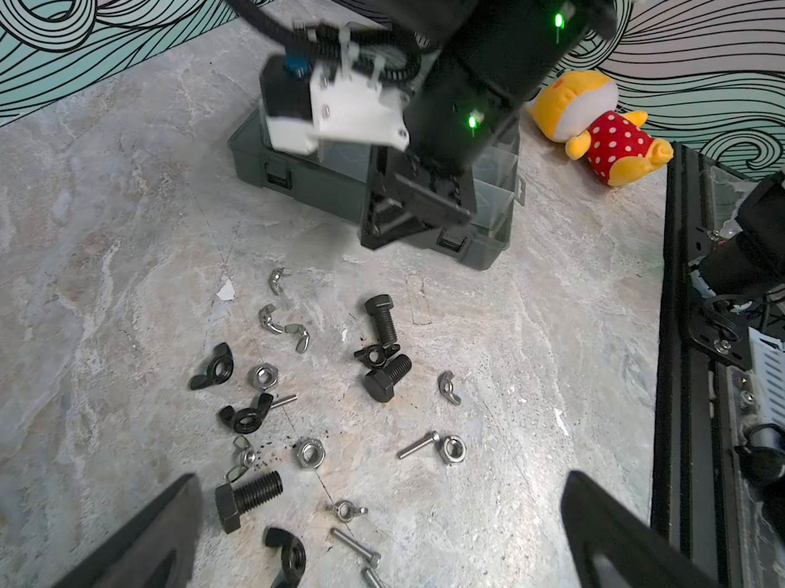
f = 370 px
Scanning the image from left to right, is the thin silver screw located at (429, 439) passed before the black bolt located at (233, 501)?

No.

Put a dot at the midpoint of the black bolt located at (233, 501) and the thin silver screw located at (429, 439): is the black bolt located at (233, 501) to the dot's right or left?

Left.

